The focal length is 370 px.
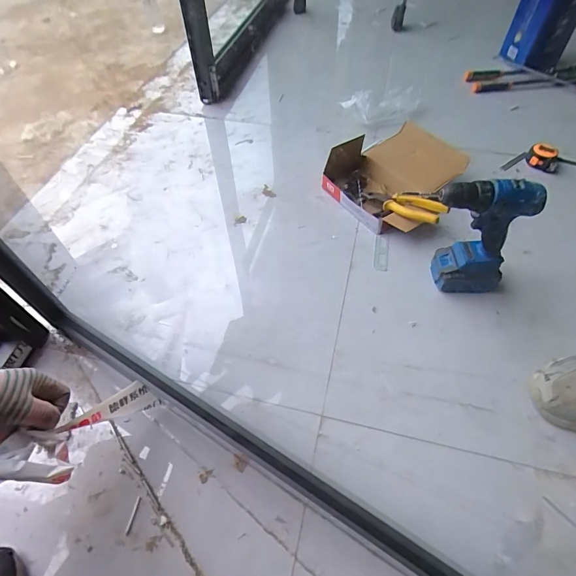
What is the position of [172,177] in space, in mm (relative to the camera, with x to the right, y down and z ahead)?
(-299, -287, 950)

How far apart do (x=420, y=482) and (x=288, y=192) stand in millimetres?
669

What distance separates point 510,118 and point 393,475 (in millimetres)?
1114

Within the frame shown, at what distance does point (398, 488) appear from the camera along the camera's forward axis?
52.5 cm

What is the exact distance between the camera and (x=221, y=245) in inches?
31.78

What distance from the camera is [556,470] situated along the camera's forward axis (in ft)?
1.762

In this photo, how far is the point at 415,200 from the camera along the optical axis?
813mm

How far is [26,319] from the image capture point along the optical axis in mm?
639

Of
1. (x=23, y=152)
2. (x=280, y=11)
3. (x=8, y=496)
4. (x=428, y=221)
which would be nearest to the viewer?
(x=8, y=496)

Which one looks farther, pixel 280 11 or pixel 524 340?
pixel 280 11

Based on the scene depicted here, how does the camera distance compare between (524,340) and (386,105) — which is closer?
(524,340)

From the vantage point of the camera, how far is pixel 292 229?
0.833 metres

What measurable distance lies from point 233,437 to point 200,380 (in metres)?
0.155

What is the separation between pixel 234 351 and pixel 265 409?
114 mm

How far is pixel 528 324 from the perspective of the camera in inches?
27.34

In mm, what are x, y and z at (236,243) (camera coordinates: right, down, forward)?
(-114, -99, 811)

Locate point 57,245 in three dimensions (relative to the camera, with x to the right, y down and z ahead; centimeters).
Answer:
(-50.2, -9.3, 79.8)

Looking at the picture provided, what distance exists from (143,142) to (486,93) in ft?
3.513

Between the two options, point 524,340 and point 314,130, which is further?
point 314,130

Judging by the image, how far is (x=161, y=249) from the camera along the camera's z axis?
802 mm

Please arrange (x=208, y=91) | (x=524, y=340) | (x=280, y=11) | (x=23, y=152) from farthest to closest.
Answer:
1. (x=280, y=11)
2. (x=208, y=91)
3. (x=23, y=152)
4. (x=524, y=340)

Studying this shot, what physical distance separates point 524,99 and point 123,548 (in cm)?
150.7

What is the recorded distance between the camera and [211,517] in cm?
51.0
